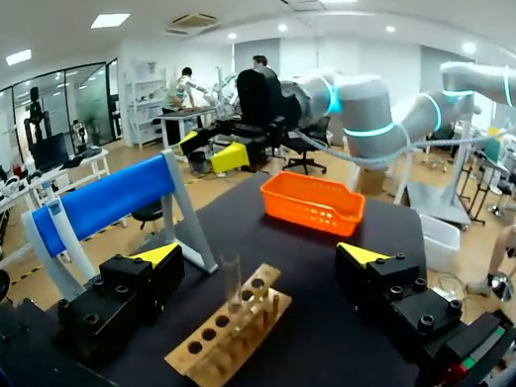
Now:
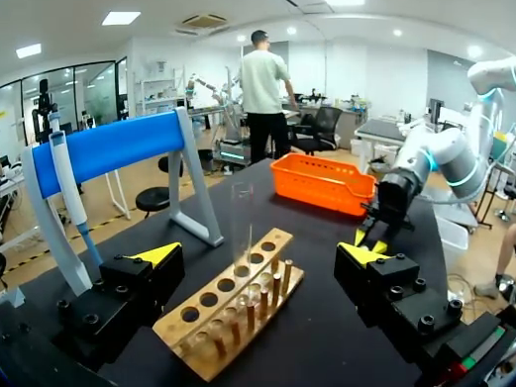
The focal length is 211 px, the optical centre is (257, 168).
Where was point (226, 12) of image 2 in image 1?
[216, 11]
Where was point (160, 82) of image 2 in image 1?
[152, 83]
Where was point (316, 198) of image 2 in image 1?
[305, 220]
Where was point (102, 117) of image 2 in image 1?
[94, 119]
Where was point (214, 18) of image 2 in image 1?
[204, 17]
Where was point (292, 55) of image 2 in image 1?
[284, 52]
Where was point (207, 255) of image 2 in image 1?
[204, 282]
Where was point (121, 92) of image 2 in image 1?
[112, 93]
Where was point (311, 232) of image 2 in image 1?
[300, 255]
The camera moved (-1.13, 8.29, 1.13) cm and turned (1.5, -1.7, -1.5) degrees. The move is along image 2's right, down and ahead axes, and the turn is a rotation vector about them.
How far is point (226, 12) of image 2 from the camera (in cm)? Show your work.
Match in image 1: (216, 11)
Lens distortion: too large to triangulate
Depth by eye ≈ 308.2 cm
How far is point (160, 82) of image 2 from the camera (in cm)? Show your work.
Match in image 1: (152, 83)
Lens distortion: too large to triangulate
Depth by eye ≈ 428.6 cm
